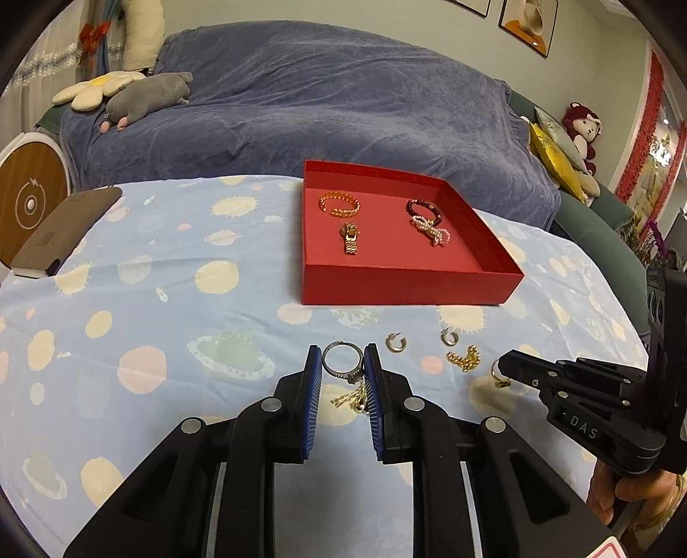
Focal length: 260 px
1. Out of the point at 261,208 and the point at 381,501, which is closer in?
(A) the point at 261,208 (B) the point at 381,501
B
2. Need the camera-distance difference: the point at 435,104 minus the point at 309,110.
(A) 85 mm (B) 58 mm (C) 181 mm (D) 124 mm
C
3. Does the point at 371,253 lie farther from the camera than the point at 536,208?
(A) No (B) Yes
A
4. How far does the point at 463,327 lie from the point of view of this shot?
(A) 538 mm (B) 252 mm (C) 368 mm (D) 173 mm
B
